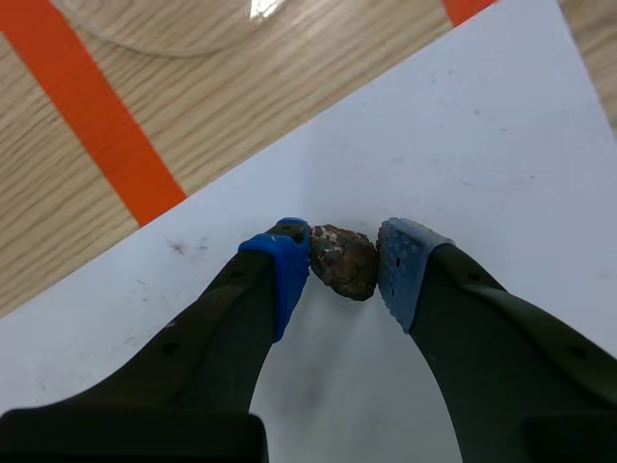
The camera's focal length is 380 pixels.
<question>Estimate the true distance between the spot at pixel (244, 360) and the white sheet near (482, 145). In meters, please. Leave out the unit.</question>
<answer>0.091</answer>
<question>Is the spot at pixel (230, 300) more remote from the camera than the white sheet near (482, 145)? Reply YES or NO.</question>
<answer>NO</answer>
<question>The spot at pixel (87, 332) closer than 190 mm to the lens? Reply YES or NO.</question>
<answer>YES</answer>
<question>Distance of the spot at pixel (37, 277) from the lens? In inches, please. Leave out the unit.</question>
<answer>5.3</answer>
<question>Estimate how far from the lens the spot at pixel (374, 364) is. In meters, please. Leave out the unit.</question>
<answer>0.131</answer>
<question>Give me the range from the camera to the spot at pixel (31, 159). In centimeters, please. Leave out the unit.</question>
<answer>12.6</answer>
